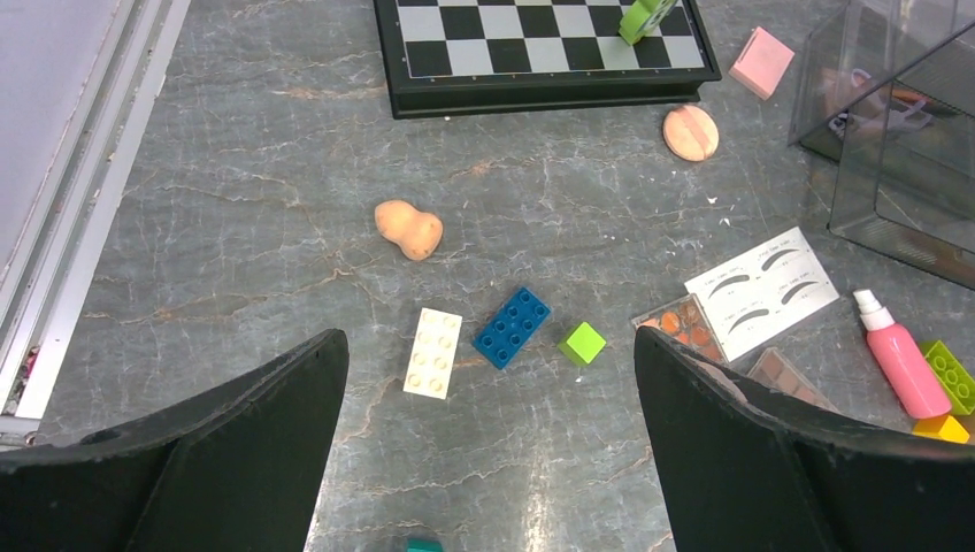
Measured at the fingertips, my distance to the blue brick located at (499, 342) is 0.25 metres.
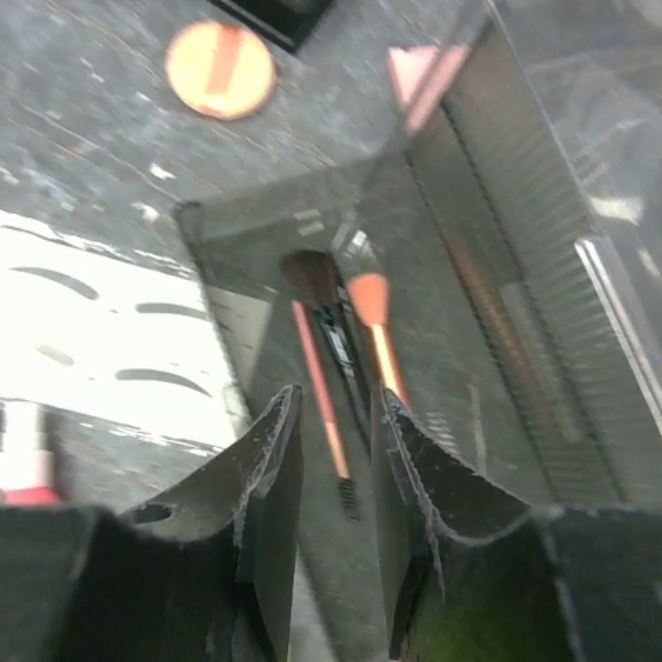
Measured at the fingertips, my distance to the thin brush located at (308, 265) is 0.18 metres.
